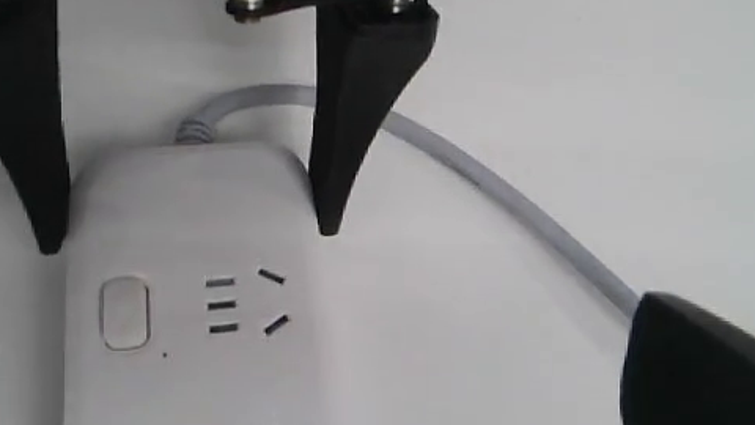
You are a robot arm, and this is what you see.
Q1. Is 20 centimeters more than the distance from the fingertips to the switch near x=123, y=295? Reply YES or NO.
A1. YES.

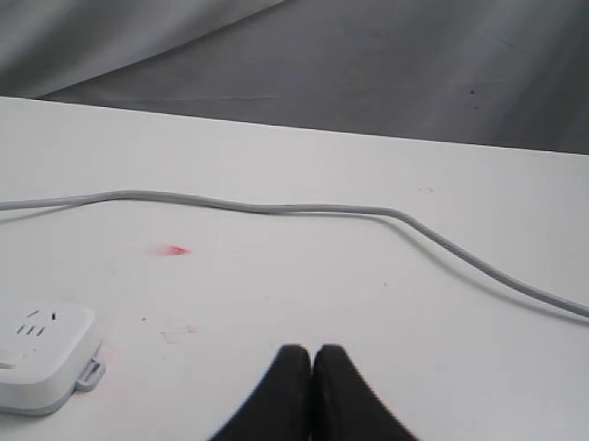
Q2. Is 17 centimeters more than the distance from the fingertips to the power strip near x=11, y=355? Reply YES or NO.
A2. NO.

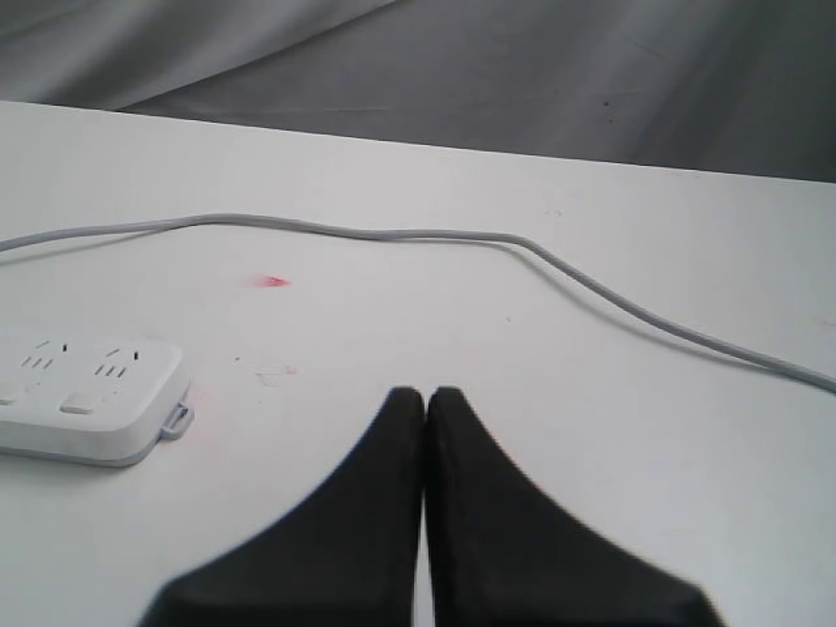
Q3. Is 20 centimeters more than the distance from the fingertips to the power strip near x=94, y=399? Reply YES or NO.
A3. NO.

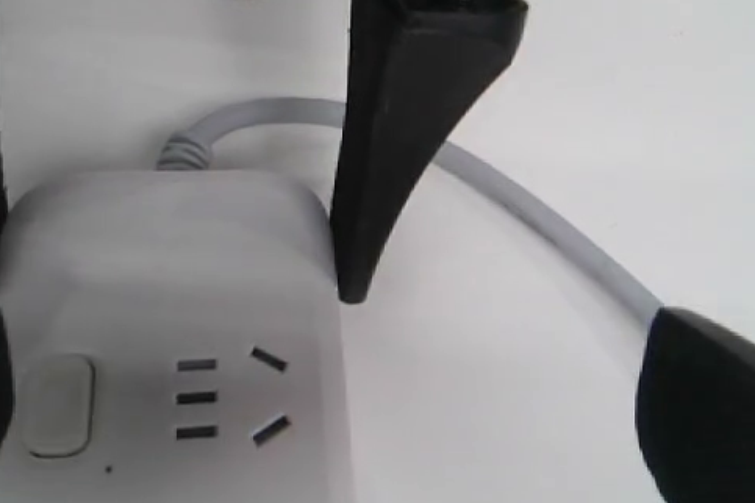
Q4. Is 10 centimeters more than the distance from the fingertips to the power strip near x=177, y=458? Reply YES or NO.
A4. YES.

